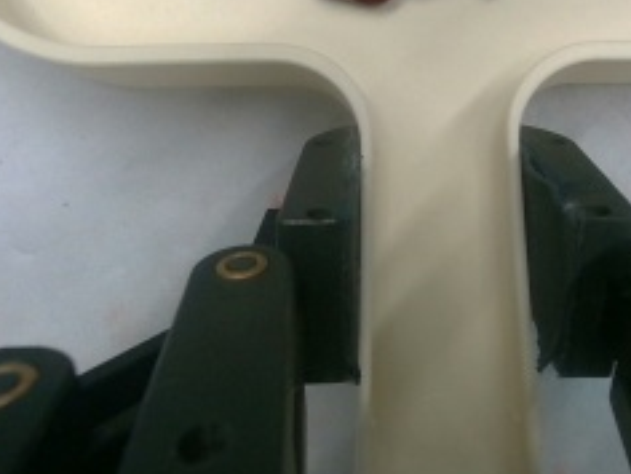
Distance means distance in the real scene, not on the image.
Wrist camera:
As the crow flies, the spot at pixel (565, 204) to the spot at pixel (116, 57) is 6.9 cm.
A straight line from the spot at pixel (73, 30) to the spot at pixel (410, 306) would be 7.9 cm long.
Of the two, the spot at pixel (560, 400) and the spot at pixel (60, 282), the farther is the spot at pixel (60, 282).
